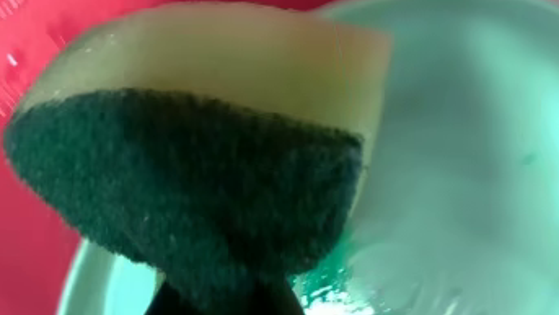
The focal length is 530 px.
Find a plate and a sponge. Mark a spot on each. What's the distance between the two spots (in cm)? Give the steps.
Plate: pixel (527, 181), depth ≈ 16.2 cm
Sponge: pixel (189, 133), depth ≈ 7.2 cm
Gap in the image plane ≈ 10.0 cm
Depth gap = 16.2 − 7.2 = 9.0 cm
Total distance = √(gap in the image plane² + depth gap²) = √(10.0² + 9.0²) = 13.5 cm
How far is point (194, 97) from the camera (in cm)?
7.3
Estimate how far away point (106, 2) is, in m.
0.12
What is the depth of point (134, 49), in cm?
8.2
